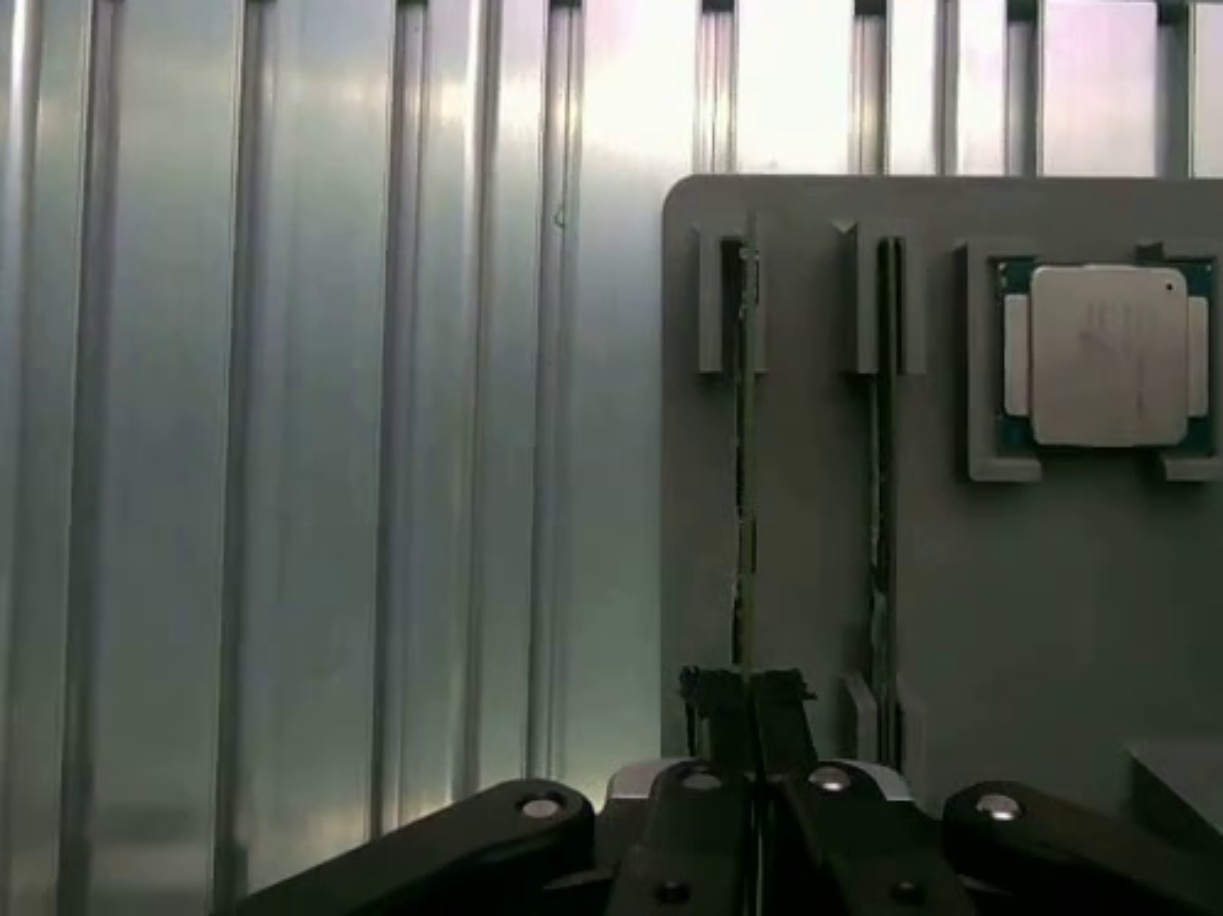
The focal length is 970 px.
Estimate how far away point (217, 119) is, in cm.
24.9
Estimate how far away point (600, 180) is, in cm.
24.9
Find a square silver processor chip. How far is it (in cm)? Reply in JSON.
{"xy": [1106, 327], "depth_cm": 22.9}
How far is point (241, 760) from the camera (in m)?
0.245
